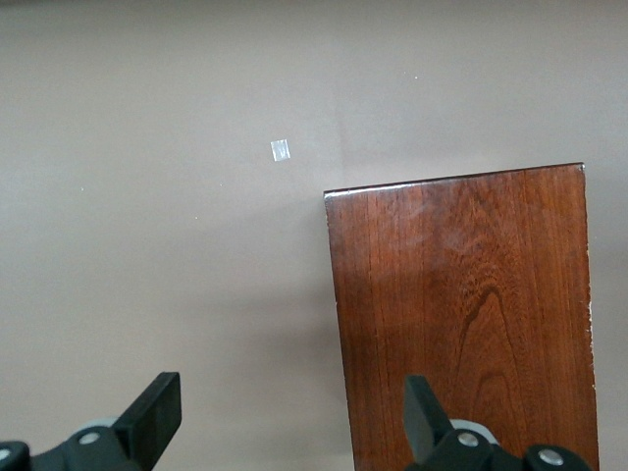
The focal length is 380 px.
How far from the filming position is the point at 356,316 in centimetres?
38.3

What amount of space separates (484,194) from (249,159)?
34.6 cm

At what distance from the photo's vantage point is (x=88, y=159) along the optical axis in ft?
1.909

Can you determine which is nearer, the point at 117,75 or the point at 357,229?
the point at 357,229

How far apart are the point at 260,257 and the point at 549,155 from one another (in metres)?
0.466

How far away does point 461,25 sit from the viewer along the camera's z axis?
1.823 ft

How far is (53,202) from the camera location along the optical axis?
589 mm

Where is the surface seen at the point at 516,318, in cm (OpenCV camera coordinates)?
(20.1, 7.9, 38.1)

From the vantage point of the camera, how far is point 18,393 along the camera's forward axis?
617 mm

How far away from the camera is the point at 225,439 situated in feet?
2.030

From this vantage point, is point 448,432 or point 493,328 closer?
point 448,432

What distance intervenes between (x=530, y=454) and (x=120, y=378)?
0.659 m

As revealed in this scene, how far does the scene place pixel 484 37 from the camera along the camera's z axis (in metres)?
0.557

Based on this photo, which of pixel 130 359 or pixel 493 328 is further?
pixel 130 359

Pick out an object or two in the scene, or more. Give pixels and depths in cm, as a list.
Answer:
- box (461, 314): 38.1 cm

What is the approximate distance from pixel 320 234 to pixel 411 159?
178 mm

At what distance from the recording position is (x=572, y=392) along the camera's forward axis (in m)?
0.388

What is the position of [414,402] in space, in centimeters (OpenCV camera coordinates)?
(3.4, 5.7, 13.2)
